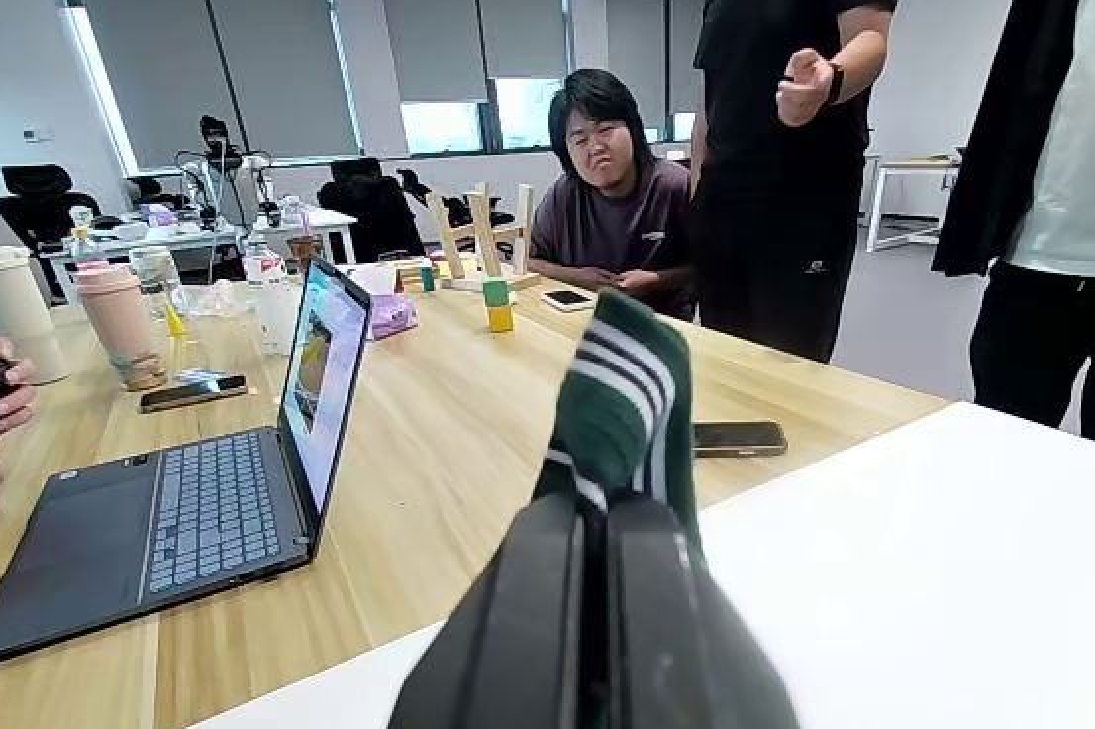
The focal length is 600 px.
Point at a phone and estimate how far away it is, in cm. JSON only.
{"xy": [226, 387], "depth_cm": 84.3}
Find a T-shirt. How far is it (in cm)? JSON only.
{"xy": [583, 228], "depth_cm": 140.7}
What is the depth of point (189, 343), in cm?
105.1
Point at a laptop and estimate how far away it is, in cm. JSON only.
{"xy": [137, 535], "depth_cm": 53.3}
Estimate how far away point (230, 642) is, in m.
0.42
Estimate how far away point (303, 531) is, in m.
0.52
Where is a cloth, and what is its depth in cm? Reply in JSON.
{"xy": [1044, 323], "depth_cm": 95.7}
